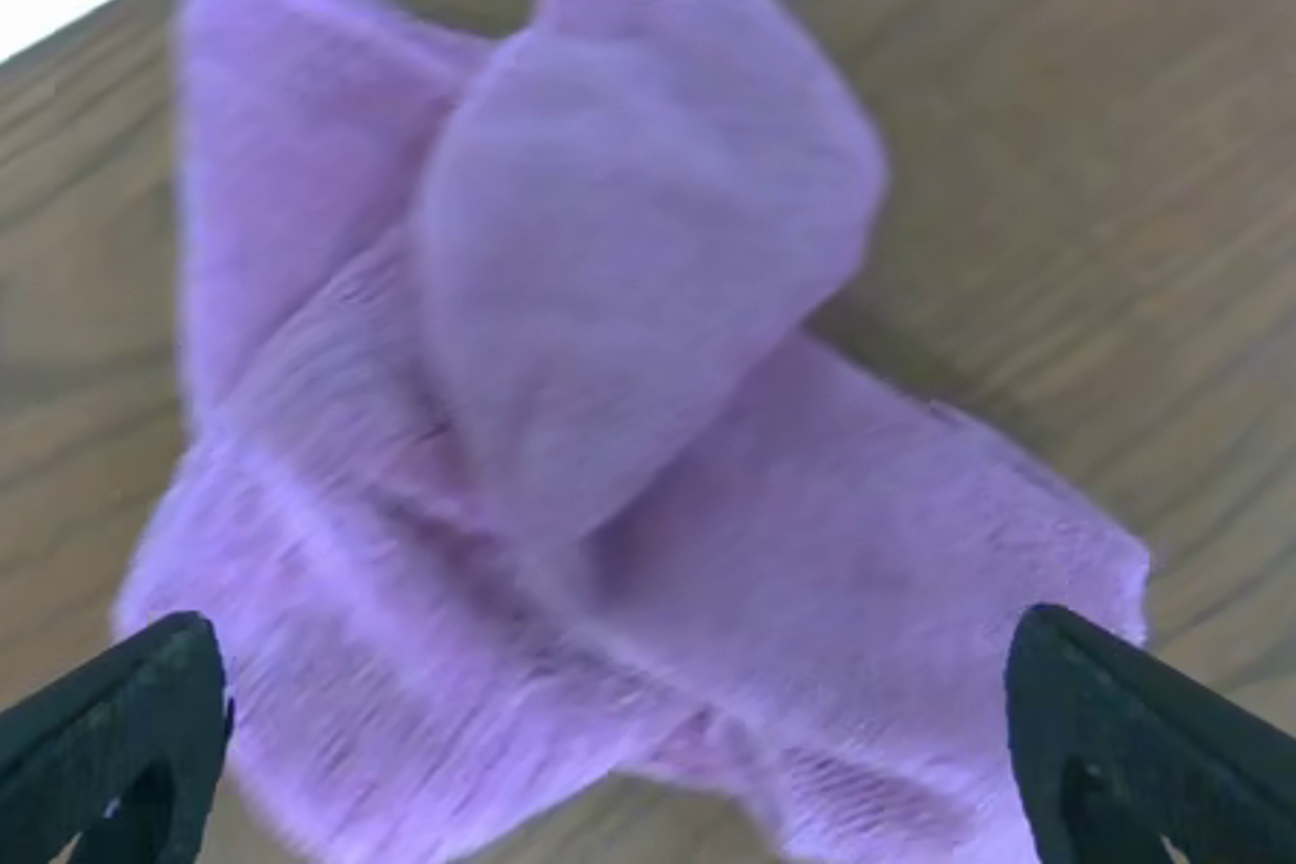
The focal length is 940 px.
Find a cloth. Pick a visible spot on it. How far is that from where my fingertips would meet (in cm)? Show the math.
Where the fingertips would meet: at (597, 684), depth: about 9.5 cm
Cloth: at (580, 545), depth: about 16.3 cm
Ahead = object depth - fingertip depth = 16.3 - 9.5 = 6.8 cm
Right of the fingertips: about -0.3 cm
Down from the fingertips: about 0.1 cm
Distance = sqrt(ahead^2 + right^2 + down^2) = sqrt(6.8^2 + (-0.3)^2 + 0.1^2) = 6.8 cm
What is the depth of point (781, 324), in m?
0.175
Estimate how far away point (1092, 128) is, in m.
0.234
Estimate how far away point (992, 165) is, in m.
0.233
